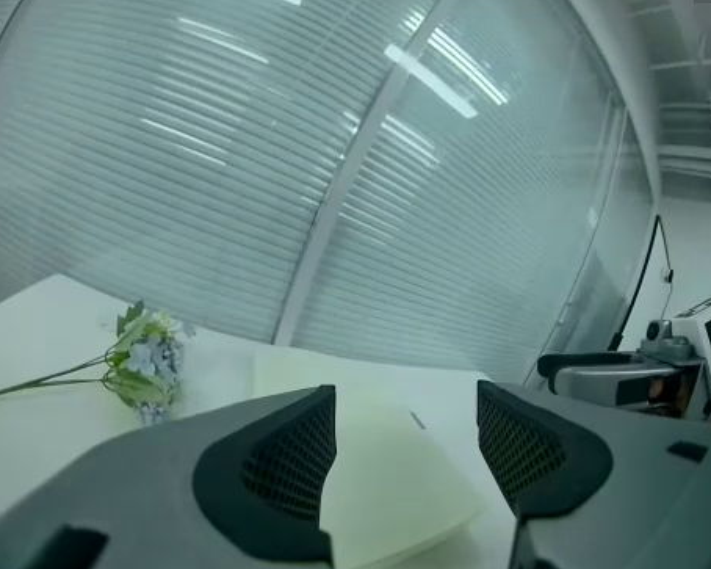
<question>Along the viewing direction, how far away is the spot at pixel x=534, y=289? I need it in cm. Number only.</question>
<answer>72.5</answer>
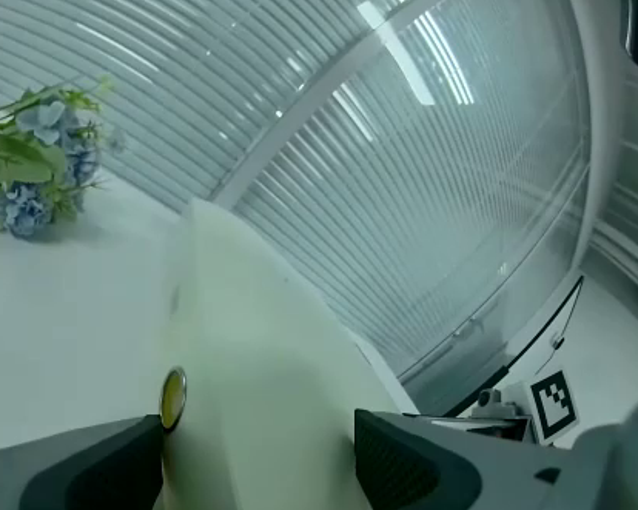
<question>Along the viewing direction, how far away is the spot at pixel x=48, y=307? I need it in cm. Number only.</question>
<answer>7.0</answer>
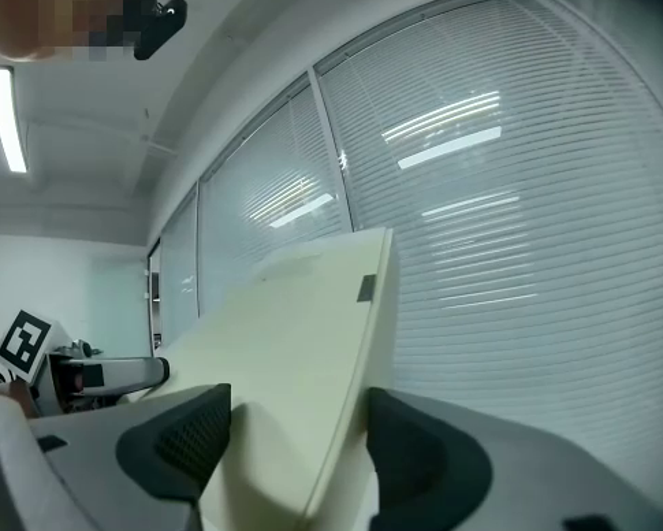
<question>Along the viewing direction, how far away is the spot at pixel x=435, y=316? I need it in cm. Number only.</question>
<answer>47.5</answer>
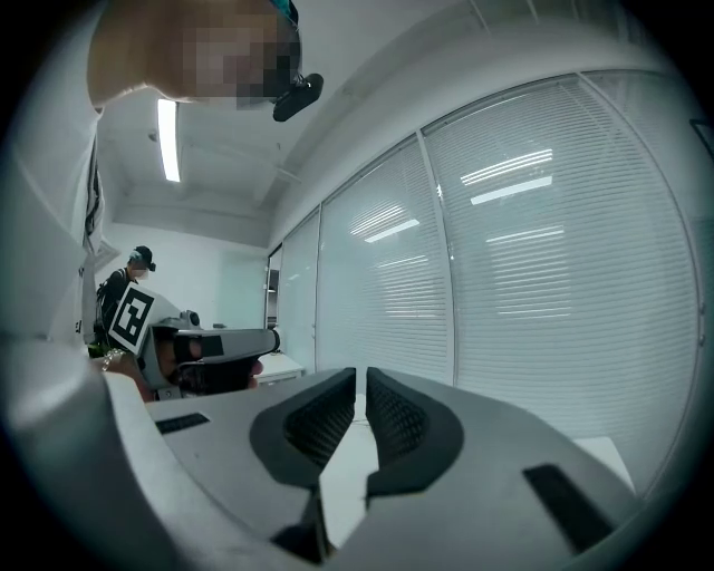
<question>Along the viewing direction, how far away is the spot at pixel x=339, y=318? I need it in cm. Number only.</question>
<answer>117.0</answer>
